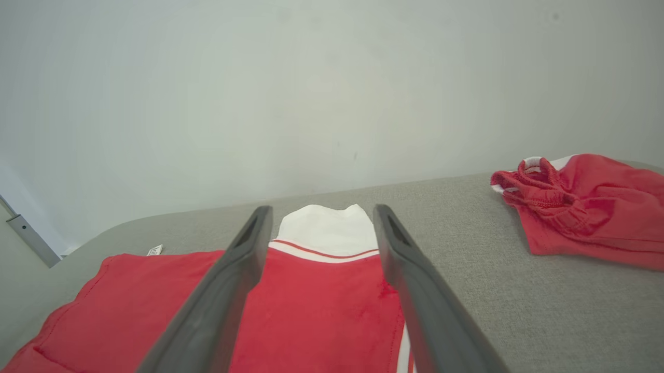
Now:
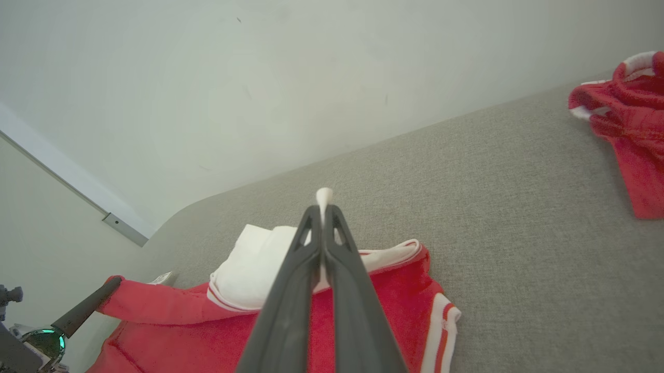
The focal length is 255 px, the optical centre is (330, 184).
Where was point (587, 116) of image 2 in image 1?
[501, 191]
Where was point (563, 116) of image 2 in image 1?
[486, 190]
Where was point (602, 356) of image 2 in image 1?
[518, 334]
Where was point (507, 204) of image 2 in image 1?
[451, 240]
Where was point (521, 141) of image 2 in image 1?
[459, 202]
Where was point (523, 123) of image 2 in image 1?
[460, 191]
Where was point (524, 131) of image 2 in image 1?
[461, 197]
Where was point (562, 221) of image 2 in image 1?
[487, 253]
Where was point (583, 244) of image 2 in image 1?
[501, 268]
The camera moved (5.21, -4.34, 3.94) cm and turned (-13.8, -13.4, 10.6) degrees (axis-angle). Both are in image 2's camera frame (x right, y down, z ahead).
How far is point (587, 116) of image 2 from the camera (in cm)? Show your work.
Same point in image 1: (501, 191)
Lens distortion: too large to triangulate
Estimated depth: about 18.0 cm
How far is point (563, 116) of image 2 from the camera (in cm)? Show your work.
Same point in image 1: (486, 190)
Lens distortion: too large to triangulate
Estimated depth: about 21.1 cm
